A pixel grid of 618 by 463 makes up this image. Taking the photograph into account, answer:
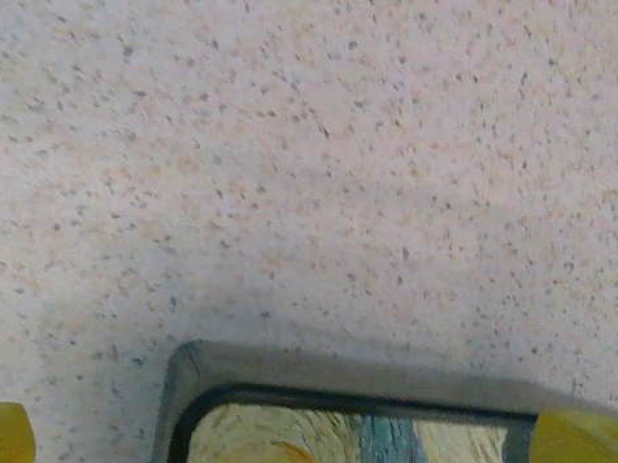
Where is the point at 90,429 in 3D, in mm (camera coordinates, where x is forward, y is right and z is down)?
(176, -80, 73)

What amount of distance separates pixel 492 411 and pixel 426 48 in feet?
0.524

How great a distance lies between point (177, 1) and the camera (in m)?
0.196

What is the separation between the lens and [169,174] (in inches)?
7.51

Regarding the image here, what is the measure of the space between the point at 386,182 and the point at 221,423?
137 millimetres

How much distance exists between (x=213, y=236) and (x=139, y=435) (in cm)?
8.0

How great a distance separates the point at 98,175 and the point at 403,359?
0.144 m

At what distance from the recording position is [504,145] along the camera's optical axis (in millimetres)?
239

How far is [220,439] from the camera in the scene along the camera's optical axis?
0.109 meters

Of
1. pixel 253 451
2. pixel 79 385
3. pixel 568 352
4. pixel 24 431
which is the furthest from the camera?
pixel 568 352

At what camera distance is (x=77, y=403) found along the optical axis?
176 mm

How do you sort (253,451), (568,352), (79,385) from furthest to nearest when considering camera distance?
(568,352), (79,385), (253,451)

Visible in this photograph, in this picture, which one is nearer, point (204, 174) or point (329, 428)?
point (329, 428)

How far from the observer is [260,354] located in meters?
0.198

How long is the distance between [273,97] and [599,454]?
0.544 feet

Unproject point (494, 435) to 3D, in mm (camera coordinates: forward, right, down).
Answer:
(131, 47, 52)

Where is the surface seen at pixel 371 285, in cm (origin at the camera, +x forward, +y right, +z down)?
(21.4, 2.6, 2.3)

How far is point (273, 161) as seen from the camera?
20.4 centimetres

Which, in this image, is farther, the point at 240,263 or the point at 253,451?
the point at 240,263

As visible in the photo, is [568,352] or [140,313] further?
[568,352]

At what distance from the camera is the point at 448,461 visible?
127 millimetres

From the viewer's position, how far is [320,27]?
0.214 metres

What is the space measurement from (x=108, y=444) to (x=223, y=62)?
0.499ft
